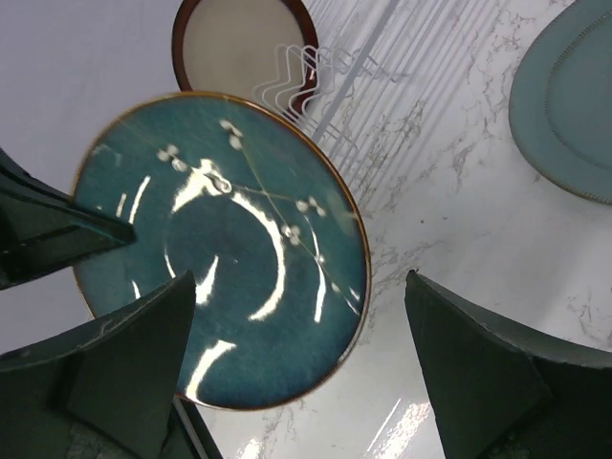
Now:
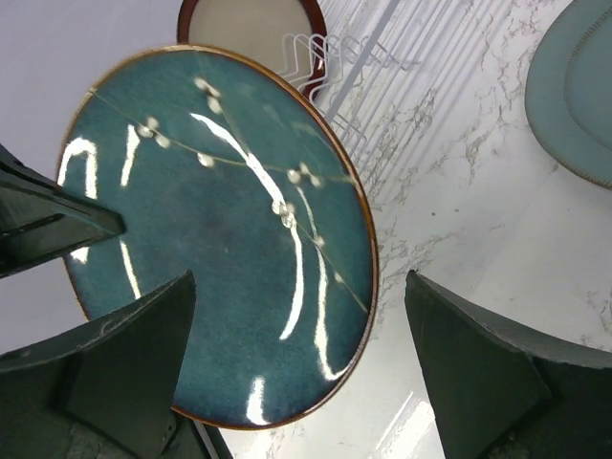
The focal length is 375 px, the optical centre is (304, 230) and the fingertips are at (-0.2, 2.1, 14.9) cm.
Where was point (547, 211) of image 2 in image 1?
[530, 220]
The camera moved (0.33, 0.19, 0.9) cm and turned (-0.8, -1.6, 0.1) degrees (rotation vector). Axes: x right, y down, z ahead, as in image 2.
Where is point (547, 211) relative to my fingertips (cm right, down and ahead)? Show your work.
Match in image 1: (530, 220)
Lens distortion: small
Without the rotation = (530, 220) rotated by (0.8, 1.6, -0.1) degrees = (545, 214)
Shift in y = 214 - 211 = 3 px, too small to triangulate
Depth by eye ~ 29.5 cm
Right of the camera ~ 19.4 cm
Down from the camera ~ -1.5 cm
From the fingertips = (right, down, depth) - fingertips = (19.4, -1.5, 29.5) - (-0.2, 2.1, 14.9) = (19.6, -3.6, 14.6) cm
Between the fingers? no
